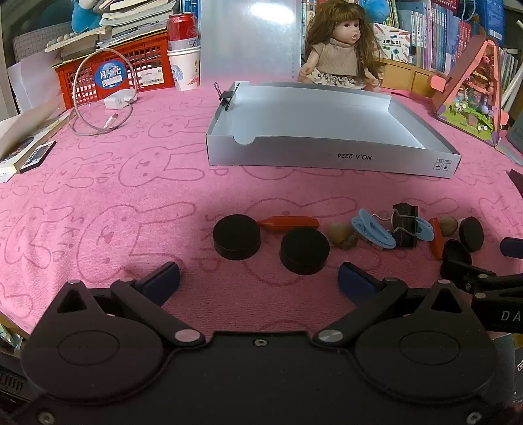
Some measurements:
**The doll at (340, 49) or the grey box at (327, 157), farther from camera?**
the doll

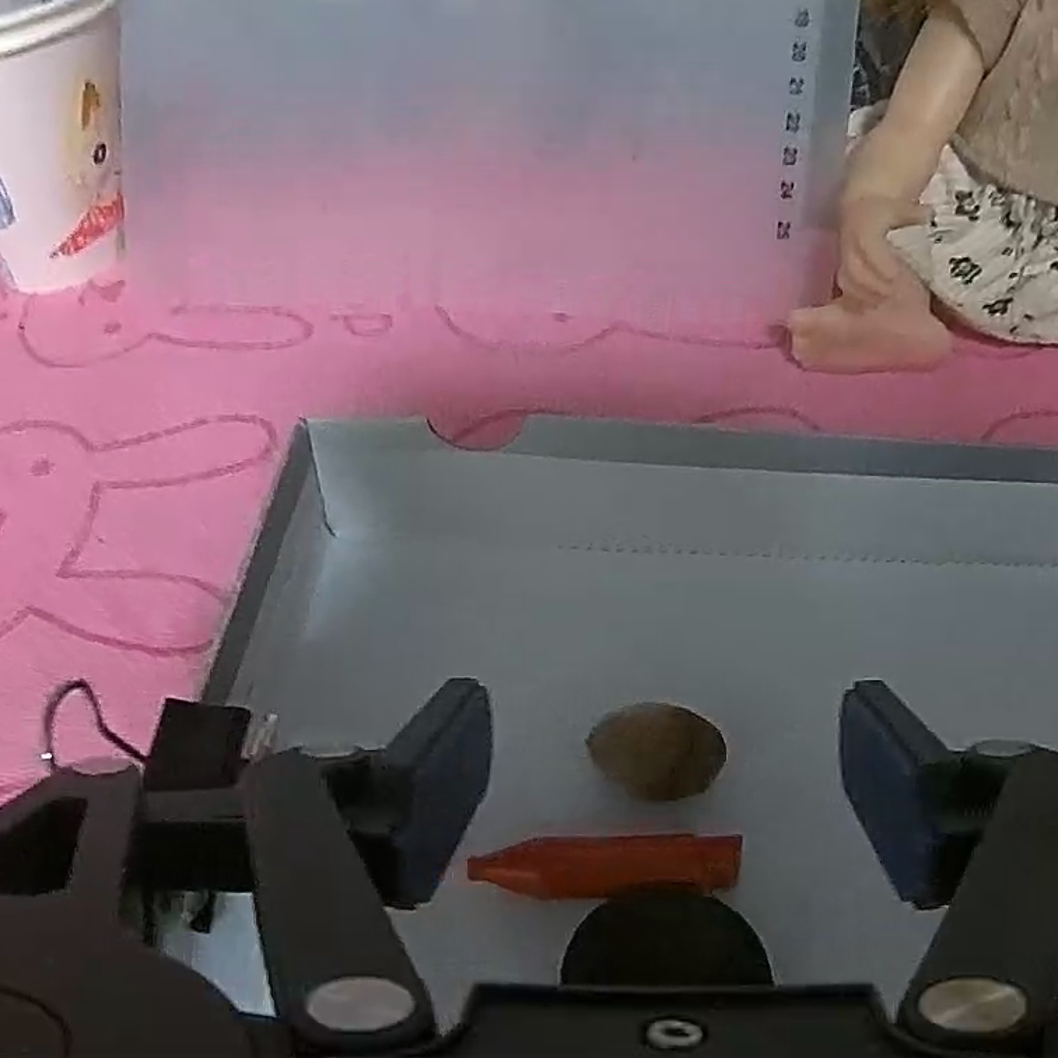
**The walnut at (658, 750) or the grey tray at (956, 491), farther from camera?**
the grey tray

